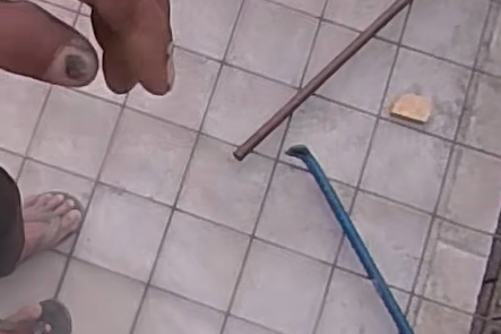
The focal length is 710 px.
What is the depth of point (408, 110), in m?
1.389
